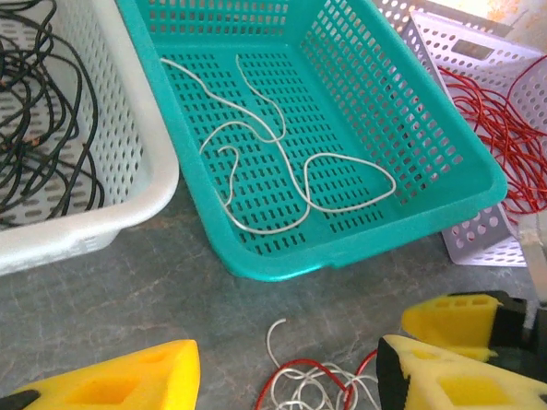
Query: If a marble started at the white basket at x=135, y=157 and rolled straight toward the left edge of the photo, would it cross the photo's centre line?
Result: no
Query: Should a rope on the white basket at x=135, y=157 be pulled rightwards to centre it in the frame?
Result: yes
